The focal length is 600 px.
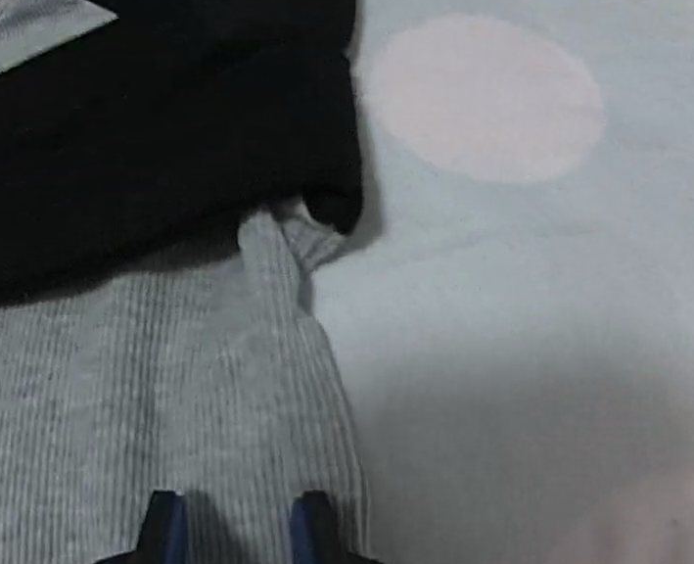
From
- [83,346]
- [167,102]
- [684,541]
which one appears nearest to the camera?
[684,541]

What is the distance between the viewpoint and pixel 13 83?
0.588 ft

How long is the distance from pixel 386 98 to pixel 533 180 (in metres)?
0.049

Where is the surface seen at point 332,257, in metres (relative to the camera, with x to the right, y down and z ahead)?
(-0.003, -0.006, 0.147)

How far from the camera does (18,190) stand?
0.154m

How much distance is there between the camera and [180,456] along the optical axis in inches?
4.78

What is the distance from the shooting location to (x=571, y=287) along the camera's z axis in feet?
0.453

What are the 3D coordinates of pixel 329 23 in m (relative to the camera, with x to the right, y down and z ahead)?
(-0.003, -0.082, 0.180)

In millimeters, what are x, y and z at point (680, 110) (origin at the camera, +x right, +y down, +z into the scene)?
(105, -55, 163)

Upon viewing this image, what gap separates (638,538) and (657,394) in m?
0.032

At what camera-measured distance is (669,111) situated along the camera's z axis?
163mm

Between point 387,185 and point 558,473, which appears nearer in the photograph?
point 558,473

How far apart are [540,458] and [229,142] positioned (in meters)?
0.106

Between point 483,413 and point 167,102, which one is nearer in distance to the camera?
point 483,413

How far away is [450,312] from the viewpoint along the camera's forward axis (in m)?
0.137

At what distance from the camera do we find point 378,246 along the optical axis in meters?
0.147

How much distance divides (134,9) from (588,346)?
17.8 cm

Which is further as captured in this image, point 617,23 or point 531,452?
point 617,23

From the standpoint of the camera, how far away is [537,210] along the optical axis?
0.149 metres

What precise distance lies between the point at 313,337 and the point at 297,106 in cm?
6.4

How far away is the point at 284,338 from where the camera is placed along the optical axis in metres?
0.130

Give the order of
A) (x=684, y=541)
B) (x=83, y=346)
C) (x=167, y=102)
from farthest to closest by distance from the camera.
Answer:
1. (x=167, y=102)
2. (x=83, y=346)
3. (x=684, y=541)

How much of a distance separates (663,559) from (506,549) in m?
0.036
